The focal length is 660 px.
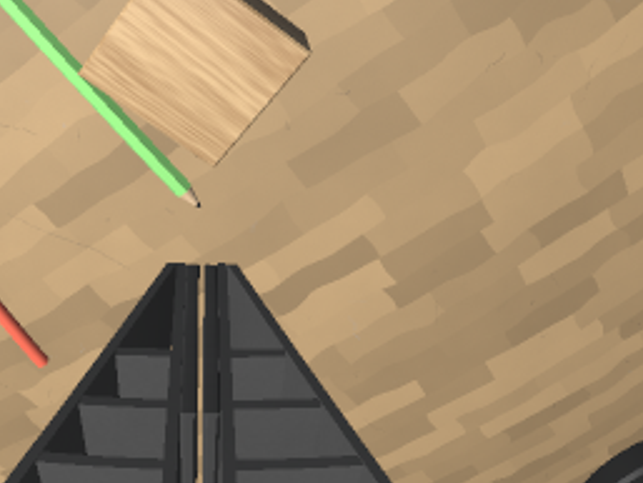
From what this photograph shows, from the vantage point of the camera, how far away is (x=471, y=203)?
0.816ft

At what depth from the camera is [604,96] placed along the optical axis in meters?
0.23

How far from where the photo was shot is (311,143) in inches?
8.94

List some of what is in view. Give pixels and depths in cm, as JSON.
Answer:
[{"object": "pencil", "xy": [68, 68], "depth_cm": 19.5}, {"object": "block", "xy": [196, 53], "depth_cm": 18.0}]

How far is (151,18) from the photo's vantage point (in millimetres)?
173

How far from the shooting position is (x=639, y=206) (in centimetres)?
26.1
